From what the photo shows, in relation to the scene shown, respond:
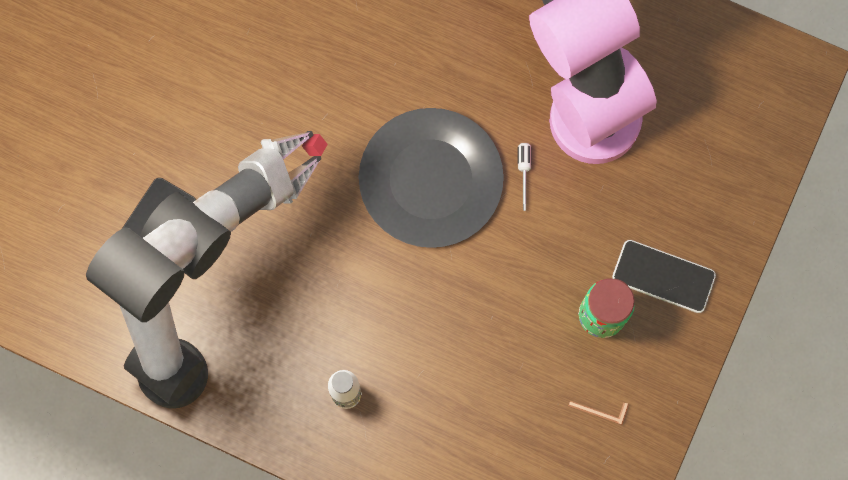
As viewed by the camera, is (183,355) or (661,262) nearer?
(183,355)

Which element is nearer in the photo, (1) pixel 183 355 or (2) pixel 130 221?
(1) pixel 183 355

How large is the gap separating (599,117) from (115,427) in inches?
54.69

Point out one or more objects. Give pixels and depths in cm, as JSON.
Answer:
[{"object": "hex key", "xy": [602, 414], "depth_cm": 227.3}, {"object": "phone", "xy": [664, 276], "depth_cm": 232.0}]

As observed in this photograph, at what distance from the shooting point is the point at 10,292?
7.601 feet

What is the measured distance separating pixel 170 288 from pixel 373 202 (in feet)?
1.984

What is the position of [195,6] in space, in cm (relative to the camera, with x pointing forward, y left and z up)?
(242.4, 36.4, 37.2)

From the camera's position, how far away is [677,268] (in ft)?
7.622

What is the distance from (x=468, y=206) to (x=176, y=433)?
42.07 inches

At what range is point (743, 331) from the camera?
3179 millimetres

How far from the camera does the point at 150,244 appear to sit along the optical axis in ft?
5.888

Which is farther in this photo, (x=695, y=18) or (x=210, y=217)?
(x=695, y=18)

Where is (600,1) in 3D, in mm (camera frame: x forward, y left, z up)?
(2119, -246, 332)

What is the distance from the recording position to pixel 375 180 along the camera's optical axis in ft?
7.706

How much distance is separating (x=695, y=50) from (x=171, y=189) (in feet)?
2.793

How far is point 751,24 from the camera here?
242.2cm

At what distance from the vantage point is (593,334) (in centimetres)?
229.1

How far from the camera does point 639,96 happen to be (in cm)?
223.0
